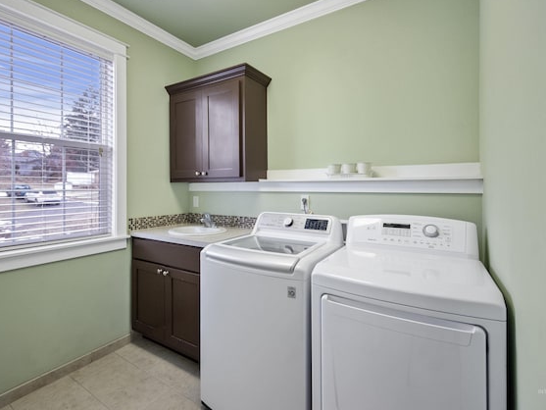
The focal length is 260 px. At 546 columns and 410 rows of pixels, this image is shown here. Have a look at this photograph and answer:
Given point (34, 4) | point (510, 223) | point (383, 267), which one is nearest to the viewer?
point (510, 223)

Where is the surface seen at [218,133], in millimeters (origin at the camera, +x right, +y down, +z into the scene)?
(-466, -602, 2232)

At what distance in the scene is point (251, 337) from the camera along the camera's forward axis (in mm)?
1323

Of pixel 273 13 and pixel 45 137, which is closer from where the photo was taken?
pixel 45 137

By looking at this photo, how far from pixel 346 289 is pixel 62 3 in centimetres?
258

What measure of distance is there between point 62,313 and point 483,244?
2745 mm

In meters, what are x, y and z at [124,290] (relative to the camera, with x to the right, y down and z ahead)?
(-1.26, 0.73, 2.24)

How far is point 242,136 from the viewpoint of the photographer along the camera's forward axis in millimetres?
2120

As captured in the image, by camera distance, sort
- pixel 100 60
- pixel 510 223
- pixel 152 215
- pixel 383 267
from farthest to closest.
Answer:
pixel 152 215, pixel 100 60, pixel 383 267, pixel 510 223

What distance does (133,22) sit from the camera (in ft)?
7.26

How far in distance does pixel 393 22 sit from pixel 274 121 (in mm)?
1088

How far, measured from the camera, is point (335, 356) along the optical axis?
1.08m

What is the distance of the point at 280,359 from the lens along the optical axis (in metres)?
1.24

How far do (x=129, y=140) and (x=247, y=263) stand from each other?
1665mm

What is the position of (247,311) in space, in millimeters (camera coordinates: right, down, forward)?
(-130, 535, 1336)

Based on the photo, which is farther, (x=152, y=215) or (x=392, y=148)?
(x=152, y=215)

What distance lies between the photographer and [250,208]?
2.47 m

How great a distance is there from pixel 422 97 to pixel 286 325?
5.33 feet

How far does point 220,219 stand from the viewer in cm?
264

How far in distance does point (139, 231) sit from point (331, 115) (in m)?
1.86

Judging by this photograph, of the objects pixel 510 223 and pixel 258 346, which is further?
pixel 258 346

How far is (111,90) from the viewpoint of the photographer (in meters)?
2.12

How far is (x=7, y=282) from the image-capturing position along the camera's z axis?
161 centimetres
